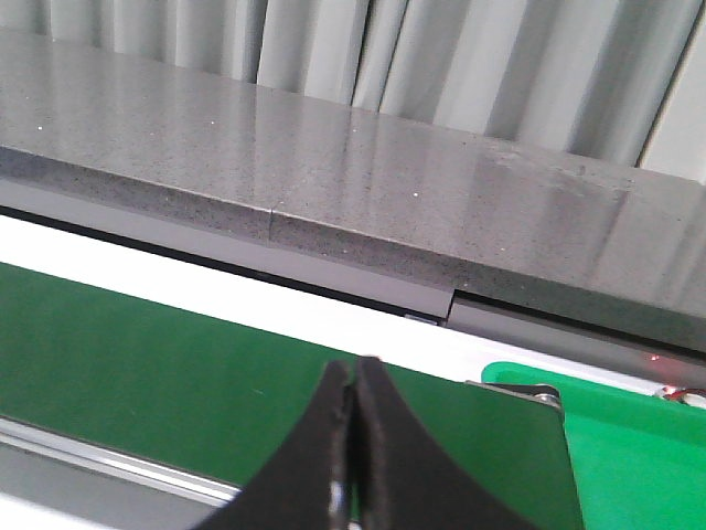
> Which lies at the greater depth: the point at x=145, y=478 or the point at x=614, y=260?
The point at x=614, y=260
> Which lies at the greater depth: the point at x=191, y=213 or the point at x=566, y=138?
The point at x=566, y=138
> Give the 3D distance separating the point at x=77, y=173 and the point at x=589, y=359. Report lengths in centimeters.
61.9 centimetres
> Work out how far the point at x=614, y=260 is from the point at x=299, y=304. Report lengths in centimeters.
37.6 centimetres
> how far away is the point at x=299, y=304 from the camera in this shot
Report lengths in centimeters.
61.5 centimetres
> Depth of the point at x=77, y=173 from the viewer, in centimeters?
63.2 centimetres
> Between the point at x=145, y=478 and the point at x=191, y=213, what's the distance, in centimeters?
35.2 centimetres
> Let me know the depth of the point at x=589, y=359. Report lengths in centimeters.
61.3 centimetres
